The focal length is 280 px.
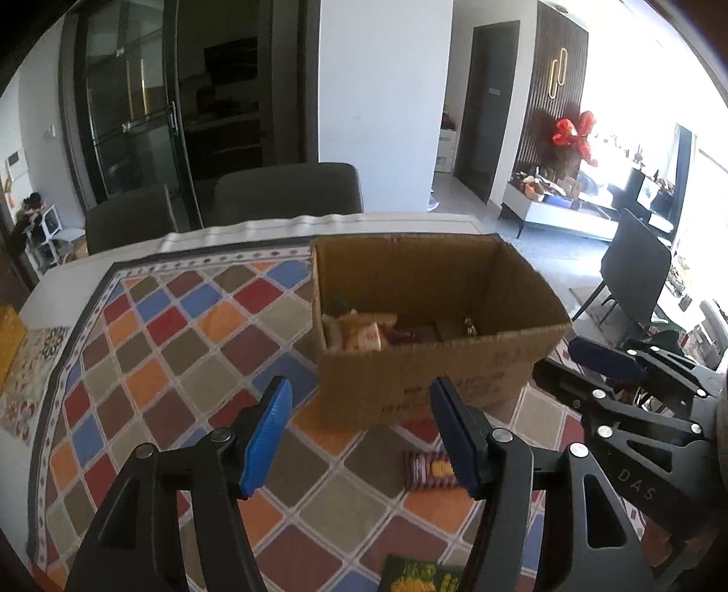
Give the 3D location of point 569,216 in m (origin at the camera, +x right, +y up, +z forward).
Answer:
(1.921, 0.851, 1.941)

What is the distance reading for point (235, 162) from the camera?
8.727 ft

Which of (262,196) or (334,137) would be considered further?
(334,137)

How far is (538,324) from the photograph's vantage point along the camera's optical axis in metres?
0.258

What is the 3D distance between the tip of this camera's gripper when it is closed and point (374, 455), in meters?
0.183

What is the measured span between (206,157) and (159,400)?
330.5 cm

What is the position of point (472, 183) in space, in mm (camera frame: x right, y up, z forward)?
(1339, 1512, 2933)

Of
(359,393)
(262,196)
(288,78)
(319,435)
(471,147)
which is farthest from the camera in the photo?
(471,147)

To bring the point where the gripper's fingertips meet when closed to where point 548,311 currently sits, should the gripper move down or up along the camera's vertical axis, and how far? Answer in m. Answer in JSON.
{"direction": "up", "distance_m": 0.033}

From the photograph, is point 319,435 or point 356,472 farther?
point 319,435

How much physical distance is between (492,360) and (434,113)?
52.93 inches

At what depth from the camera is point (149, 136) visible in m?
1.063

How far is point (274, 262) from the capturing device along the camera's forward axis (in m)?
0.498

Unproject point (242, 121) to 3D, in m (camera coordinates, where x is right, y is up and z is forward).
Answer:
(-1.291, 2.054, 2.356)

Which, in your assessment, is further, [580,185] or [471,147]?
[471,147]

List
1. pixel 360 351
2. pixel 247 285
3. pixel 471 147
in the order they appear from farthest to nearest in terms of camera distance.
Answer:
pixel 471 147 → pixel 247 285 → pixel 360 351

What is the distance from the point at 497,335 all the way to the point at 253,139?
3.280 metres

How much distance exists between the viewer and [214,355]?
1.131ft

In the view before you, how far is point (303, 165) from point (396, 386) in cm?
59.6

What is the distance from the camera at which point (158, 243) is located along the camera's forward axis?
0.554 metres

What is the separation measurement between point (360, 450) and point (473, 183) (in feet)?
11.100

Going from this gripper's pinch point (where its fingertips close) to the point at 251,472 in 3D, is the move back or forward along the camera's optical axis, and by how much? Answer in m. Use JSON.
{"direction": "back", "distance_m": 0.065}

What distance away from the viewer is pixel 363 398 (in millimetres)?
222

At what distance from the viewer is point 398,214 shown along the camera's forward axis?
656 mm

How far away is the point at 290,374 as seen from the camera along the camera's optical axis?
13.19 inches

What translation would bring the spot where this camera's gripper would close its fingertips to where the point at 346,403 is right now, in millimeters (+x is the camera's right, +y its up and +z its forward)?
(-11, -43, 93)

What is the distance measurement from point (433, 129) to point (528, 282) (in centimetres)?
124.0
